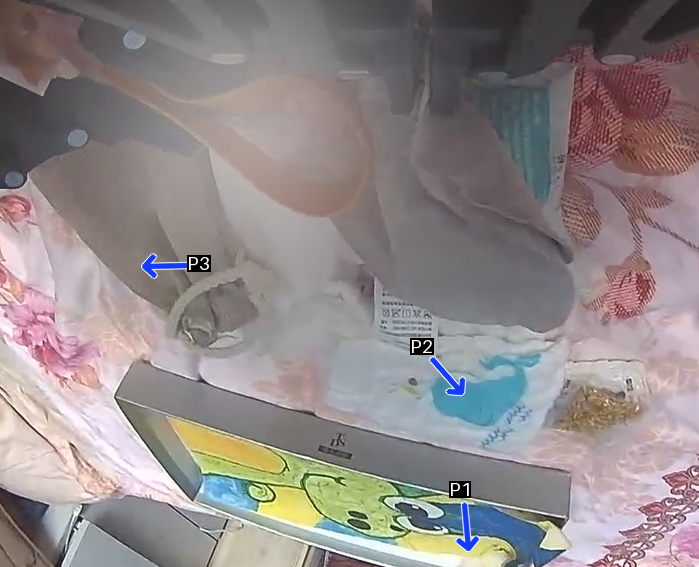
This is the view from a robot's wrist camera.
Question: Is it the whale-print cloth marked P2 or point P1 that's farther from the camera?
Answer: point P1

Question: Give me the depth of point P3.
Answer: around 26.6 cm

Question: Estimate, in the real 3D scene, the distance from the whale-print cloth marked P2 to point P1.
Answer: around 35.1 cm

